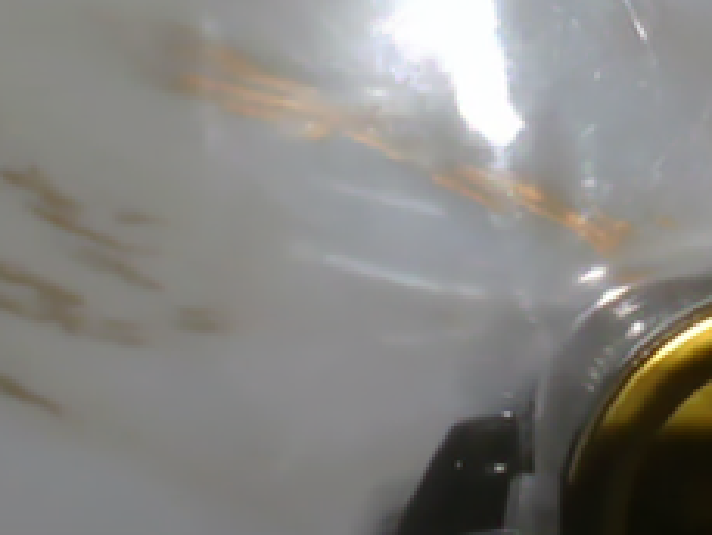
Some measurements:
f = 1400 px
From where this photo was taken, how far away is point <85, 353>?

Around 29.6 centimetres.

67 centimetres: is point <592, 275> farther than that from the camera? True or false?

False.

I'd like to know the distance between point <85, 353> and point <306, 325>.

Around 4.4 centimetres.

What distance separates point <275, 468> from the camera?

Around 29.3 centimetres.

